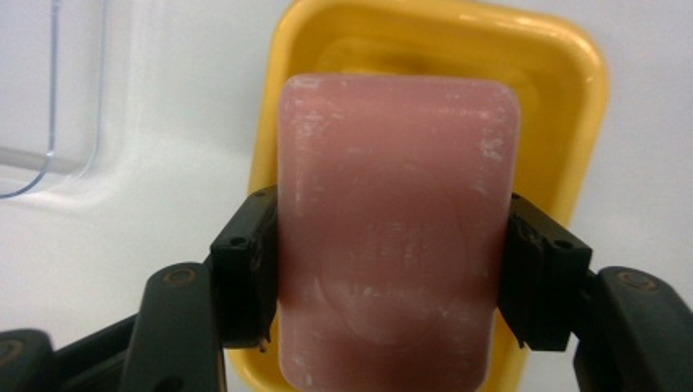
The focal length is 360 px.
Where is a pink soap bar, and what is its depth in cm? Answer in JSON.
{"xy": [397, 142], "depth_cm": 6.6}
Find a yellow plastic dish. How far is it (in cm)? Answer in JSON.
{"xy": [411, 36], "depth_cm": 10.2}
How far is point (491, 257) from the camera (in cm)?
7.2
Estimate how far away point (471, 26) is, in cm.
9.4
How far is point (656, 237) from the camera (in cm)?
13.3
